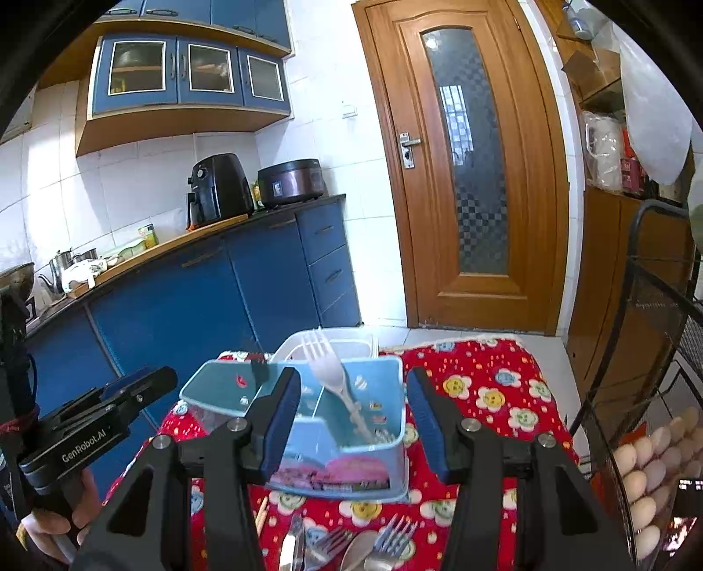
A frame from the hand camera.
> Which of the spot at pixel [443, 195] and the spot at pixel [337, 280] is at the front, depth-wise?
The spot at pixel [443, 195]
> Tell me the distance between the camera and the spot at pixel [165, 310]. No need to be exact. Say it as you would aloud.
Fifty-seven centimetres
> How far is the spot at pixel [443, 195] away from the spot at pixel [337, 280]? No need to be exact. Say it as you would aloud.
Sixty-eight centimetres
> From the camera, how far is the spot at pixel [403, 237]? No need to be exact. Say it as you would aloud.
One hundred thirty-one centimetres
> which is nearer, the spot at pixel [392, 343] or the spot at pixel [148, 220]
The spot at pixel [148, 220]
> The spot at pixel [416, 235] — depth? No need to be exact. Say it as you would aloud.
One hundred twenty-eight centimetres
